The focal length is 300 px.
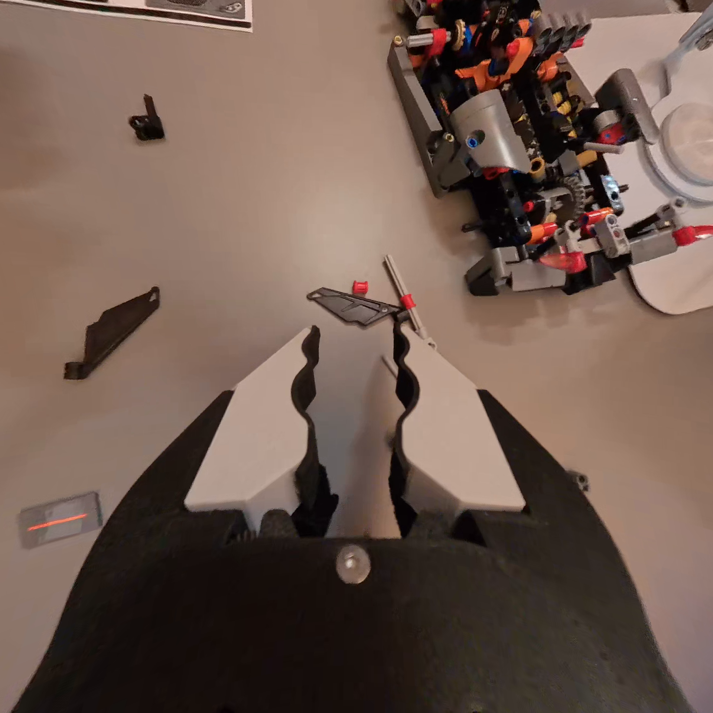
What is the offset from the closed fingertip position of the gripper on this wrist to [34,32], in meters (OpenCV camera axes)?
(-0.179, -0.165, 0.014)

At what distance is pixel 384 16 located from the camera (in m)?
0.202

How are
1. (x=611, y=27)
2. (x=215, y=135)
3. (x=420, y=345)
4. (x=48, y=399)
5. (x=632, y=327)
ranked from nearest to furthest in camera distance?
(x=420, y=345) < (x=48, y=399) < (x=215, y=135) < (x=632, y=327) < (x=611, y=27)

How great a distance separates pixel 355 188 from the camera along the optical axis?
0.185m

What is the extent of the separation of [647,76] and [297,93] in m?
0.261

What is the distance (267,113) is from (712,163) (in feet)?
1.005

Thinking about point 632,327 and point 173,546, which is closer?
point 173,546

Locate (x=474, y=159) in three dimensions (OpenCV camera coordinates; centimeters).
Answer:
(6.1, -10.1, 15.4)

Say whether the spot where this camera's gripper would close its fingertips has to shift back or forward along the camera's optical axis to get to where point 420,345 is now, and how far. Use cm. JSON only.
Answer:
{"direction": "back", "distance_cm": 3.8}

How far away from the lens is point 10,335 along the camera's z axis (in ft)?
0.487

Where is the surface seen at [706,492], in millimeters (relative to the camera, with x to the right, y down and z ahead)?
(226, 88, 193)

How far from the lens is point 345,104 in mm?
190

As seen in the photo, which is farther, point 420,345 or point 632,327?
point 632,327

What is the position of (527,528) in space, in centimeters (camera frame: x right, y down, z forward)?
(3.3, 3.4, 5.8)

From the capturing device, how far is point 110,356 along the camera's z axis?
0.505 ft

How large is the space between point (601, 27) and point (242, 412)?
365mm

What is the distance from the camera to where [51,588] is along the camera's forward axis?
139 mm

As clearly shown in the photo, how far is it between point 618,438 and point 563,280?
0.362 ft

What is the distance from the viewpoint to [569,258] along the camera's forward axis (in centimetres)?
13.9

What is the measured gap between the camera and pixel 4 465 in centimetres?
14.2

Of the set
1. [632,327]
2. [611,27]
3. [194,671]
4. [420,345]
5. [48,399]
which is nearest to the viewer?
[194,671]

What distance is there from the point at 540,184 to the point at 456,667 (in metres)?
0.225

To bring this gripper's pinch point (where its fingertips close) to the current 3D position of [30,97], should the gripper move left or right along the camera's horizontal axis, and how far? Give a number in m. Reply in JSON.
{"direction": "left", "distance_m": 0.177}

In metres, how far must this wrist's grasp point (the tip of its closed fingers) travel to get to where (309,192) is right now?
0.093

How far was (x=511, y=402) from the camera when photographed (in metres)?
0.183

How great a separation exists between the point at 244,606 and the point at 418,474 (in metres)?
0.041

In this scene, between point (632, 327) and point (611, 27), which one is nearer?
point (632, 327)
